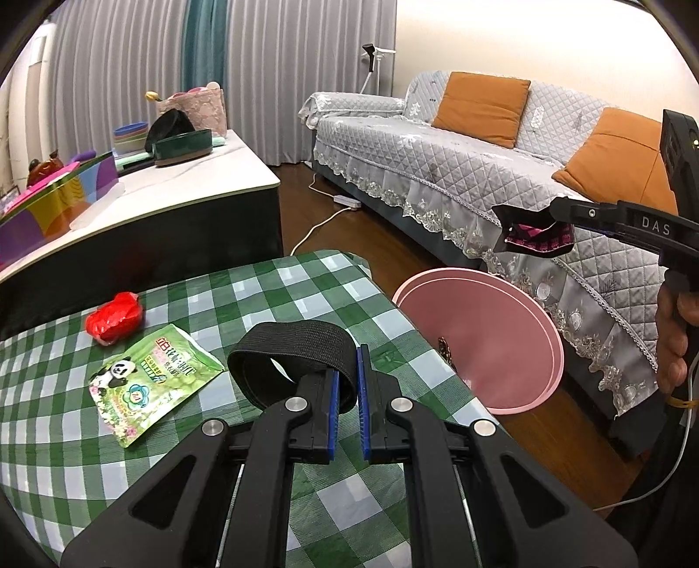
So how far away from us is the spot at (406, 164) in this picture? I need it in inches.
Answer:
Estimated at 32.3 inches.
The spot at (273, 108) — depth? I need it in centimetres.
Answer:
Estimated at 165.9 centimetres.
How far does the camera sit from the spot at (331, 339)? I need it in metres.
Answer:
The camera is 0.108 metres from the spot at (331, 339).
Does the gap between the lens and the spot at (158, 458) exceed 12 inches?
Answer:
no
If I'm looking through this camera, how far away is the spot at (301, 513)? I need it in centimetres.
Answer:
12.0 centimetres.
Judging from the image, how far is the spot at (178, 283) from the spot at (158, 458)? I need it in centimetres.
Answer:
They're about 21.3 centimetres apart.
